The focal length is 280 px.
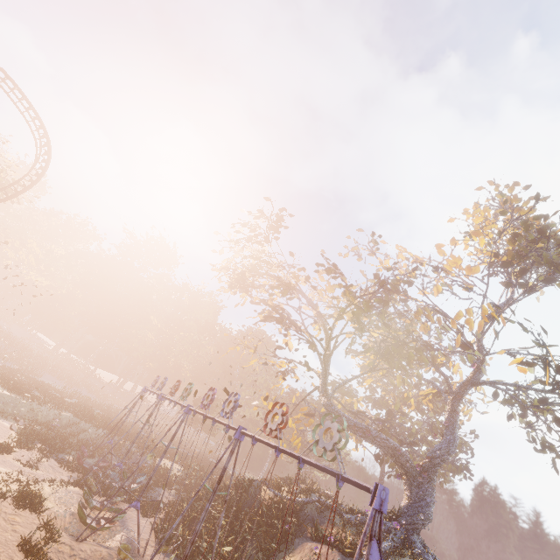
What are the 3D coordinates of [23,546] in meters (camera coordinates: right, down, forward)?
(-8.79, 9.12, 9.59)

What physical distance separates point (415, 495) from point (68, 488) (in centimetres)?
2100

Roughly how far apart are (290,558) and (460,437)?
113 ft

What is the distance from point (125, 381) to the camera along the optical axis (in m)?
72.3

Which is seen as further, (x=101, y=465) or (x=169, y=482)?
(x=169, y=482)

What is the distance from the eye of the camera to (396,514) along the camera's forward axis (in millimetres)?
18062

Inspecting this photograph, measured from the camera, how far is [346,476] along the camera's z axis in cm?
629

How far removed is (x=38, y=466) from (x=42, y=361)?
4669 centimetres

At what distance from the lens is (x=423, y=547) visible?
16266 mm

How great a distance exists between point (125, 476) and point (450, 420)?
21.0m

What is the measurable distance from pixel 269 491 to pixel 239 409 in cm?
5018

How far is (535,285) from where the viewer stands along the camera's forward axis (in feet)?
78.0

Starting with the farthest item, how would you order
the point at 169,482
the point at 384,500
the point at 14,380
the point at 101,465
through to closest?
1. the point at 14,380
2. the point at 169,482
3. the point at 101,465
4. the point at 384,500

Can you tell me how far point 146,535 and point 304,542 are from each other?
27.3 feet

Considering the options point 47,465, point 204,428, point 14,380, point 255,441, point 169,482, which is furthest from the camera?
point 204,428

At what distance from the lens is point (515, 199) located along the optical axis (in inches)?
1108

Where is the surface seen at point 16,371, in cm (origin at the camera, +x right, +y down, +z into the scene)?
(-3486, 1208, 3700)

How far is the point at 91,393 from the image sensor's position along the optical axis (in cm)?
5609

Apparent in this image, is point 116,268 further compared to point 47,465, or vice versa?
point 116,268

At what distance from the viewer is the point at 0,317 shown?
61438 millimetres

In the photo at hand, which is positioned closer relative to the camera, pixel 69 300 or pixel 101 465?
pixel 101 465

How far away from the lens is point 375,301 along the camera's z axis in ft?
62.8

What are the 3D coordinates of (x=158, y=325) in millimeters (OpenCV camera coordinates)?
(-29945, 11351, 69188)
